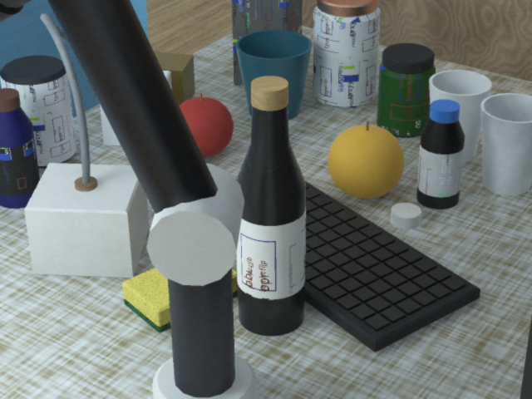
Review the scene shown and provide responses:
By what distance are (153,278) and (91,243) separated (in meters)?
0.073

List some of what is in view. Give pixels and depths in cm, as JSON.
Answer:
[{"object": "jar", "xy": [405, 89], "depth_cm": 125.2}, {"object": "cup", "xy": [507, 143], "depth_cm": 113.4}]

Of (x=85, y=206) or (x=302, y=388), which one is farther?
(x=85, y=206)

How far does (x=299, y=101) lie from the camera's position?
4.369 ft

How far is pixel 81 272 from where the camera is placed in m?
1.044

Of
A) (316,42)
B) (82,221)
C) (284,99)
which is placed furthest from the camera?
(316,42)

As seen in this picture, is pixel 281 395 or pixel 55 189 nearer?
pixel 281 395

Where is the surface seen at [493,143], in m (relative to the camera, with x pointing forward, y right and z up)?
(1.145, 0.239, 0.059)

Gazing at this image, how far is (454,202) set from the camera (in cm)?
115.1

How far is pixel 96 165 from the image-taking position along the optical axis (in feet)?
3.549

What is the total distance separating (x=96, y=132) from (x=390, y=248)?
43.2 centimetres

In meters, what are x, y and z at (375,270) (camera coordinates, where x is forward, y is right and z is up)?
(1.023, 0.102, -0.067)

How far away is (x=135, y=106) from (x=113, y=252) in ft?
1.094

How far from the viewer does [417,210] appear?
1121mm

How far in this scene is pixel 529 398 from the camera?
0.414 meters

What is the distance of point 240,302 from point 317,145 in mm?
355

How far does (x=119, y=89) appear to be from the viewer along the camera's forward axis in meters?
0.713

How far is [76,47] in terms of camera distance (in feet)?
2.320
